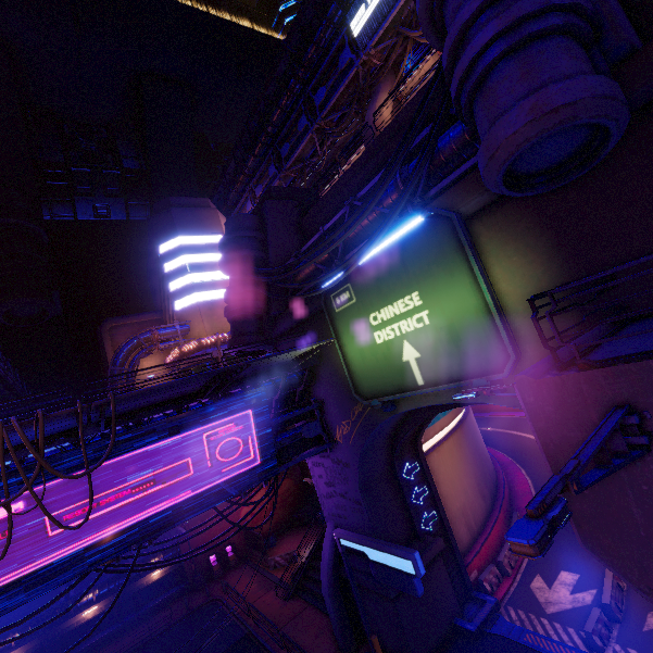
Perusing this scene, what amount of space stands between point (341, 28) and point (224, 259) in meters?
26.6

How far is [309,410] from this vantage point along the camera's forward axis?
18.8 meters

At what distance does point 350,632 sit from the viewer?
1927 centimetres

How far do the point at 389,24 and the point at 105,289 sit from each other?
199 ft

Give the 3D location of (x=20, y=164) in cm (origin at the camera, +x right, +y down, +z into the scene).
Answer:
(-4586, -2426, 5138)

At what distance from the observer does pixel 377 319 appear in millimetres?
14134

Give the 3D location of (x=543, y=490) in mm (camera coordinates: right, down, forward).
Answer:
(1979, 1492, 3209)

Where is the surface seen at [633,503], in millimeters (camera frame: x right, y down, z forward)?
(4245, 2441, 4869)

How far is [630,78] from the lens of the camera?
732cm

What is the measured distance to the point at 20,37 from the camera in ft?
153

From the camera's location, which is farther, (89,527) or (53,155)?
(53,155)

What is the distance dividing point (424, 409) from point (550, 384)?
12.3 m

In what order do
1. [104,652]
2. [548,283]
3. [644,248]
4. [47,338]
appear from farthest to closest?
[47,338]
[104,652]
[548,283]
[644,248]

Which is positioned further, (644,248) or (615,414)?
(644,248)

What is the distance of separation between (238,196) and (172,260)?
57.2ft

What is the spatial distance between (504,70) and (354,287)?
897 cm

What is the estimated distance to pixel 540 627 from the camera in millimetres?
17013

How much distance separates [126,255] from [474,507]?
70485 millimetres

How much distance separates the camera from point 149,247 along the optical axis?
45748mm

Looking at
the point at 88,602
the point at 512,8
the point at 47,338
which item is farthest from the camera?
the point at 47,338

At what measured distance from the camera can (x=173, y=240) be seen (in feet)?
142

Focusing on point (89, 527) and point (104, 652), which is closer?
point (89, 527)

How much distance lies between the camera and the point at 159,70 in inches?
2257
